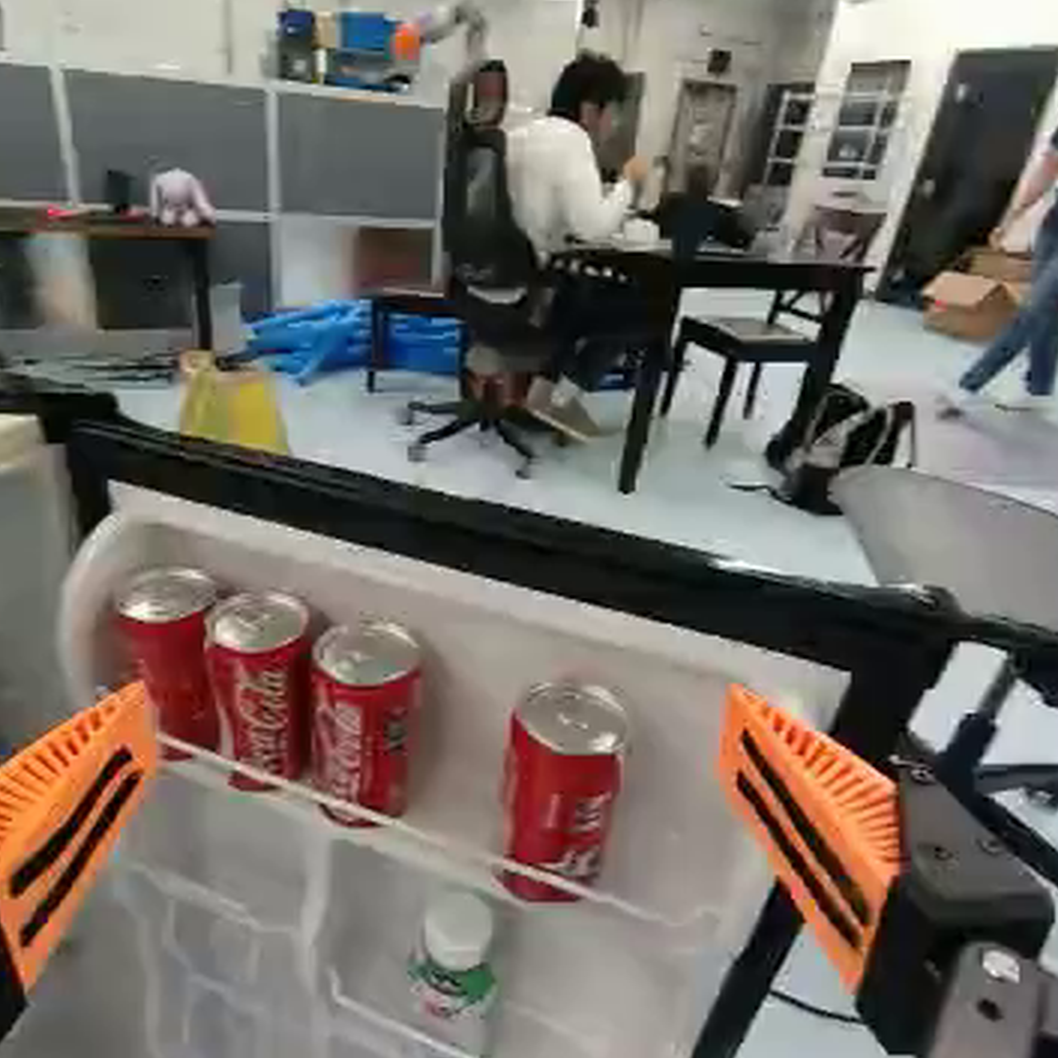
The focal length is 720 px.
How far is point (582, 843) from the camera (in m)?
0.332
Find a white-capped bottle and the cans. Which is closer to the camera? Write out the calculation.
White-capped bottle: pixel (454, 987), depth ≈ 41.0 cm
Cans: pixel (364, 723), depth ≈ 35.1 cm
Compare the depths: 35.1 < 41.0
Closer: cans
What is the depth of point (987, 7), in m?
5.509
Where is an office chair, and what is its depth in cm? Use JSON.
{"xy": [1053, 582], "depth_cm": 89.1}
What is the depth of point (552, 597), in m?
0.345
